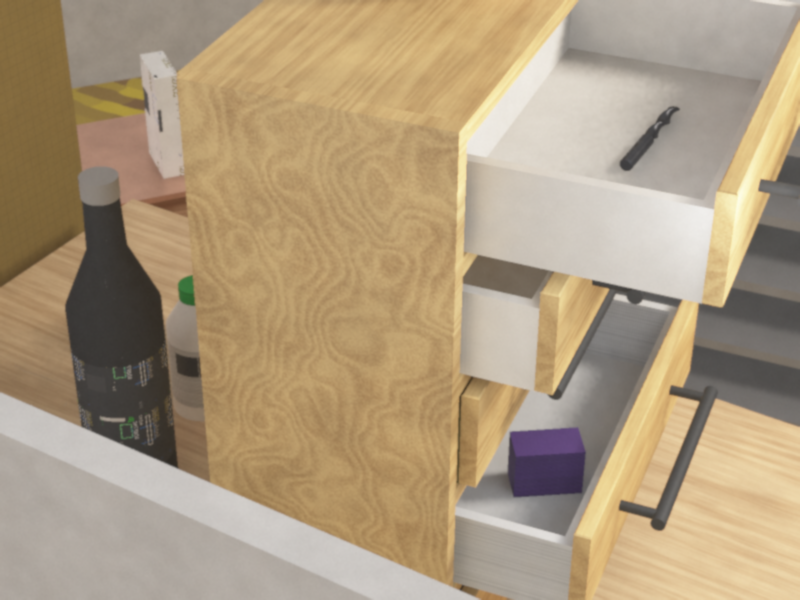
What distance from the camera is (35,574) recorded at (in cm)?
67.1

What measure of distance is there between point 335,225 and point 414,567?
267 millimetres

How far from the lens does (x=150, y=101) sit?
99.97 inches

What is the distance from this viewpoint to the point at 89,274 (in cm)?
120.0

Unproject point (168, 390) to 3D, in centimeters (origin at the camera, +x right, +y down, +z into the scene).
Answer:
(-19.0, 7.4, 127.9)

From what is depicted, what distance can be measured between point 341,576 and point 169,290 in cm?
104.9

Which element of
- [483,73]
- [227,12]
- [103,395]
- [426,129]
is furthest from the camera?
[227,12]

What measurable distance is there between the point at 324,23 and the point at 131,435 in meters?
0.428

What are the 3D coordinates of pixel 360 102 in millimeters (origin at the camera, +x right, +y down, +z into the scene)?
(-23, -114, 902)

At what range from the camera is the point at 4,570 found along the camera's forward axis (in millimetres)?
684

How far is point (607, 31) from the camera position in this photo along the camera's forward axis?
3.787 ft

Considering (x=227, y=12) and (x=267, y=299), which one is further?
(x=227, y=12)

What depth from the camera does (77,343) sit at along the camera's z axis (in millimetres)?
1224

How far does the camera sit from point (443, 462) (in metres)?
1.008

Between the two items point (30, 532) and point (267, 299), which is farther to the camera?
point (267, 299)

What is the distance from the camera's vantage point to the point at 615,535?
111.5 cm

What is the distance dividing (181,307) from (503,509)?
1.216ft

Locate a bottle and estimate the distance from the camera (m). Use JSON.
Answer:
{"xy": [118, 331], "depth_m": 1.207}
